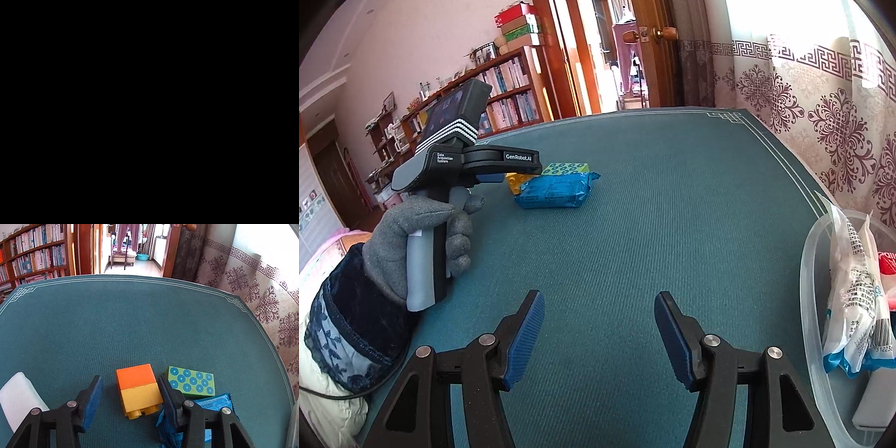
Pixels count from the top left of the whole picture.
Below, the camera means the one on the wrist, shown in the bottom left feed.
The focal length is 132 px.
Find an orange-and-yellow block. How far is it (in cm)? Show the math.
Location: (139, 390)
Edges: (119, 395), (158, 386)
Apparent span = √((158 − 119)² + (395 − 386)²) = 40 px
True span ≈ 3.3 cm
Depth = focal length × true span ÷ apparent span = 132 × 3.3 ÷ 40 = 10.9 cm
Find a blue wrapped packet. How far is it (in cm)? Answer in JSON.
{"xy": [214, 404], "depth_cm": 10.4}
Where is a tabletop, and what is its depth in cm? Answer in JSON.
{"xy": [109, 326], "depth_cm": 18.8}
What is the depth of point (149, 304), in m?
0.232
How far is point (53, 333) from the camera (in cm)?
17.2
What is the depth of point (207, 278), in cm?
62.0
